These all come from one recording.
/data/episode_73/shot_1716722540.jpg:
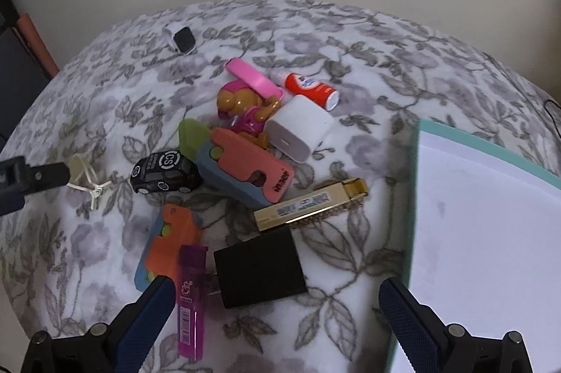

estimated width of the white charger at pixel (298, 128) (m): 0.041
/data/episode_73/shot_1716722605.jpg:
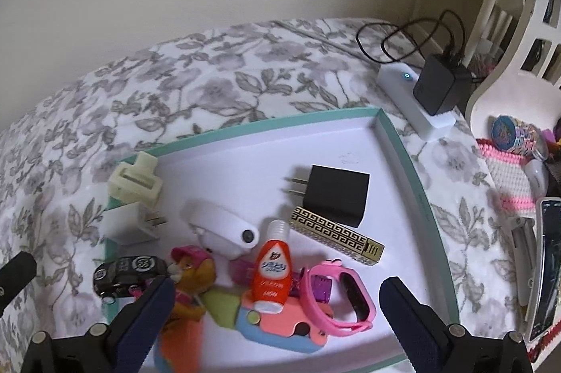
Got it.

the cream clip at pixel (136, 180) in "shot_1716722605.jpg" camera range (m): 0.213
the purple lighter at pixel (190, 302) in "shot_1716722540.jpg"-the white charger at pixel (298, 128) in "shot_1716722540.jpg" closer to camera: purple lighter
